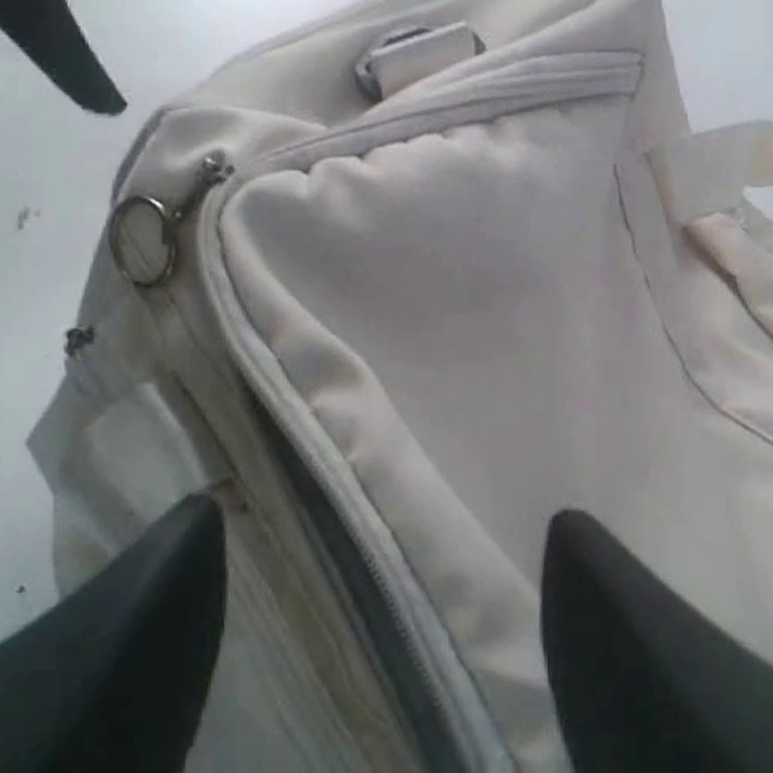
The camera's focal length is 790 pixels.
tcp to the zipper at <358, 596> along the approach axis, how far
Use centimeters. 5.8
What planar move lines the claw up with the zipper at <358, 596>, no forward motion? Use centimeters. left by 0.6, then down by 5.0
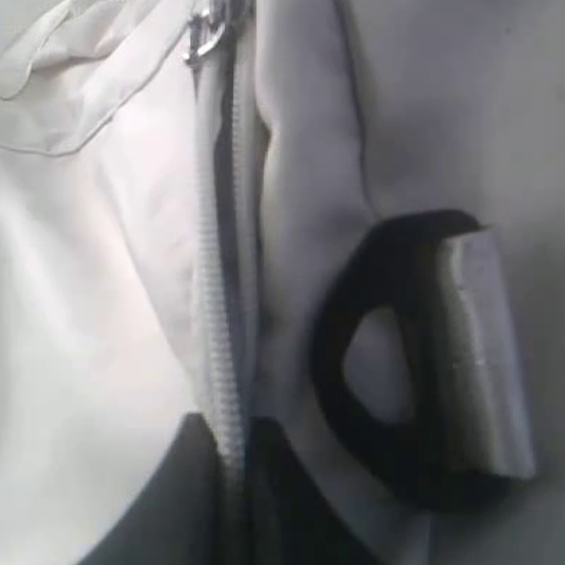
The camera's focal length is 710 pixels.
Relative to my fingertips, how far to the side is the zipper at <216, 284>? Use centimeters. left by 0.2
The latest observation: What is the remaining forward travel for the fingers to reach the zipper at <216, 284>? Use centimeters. 0.9
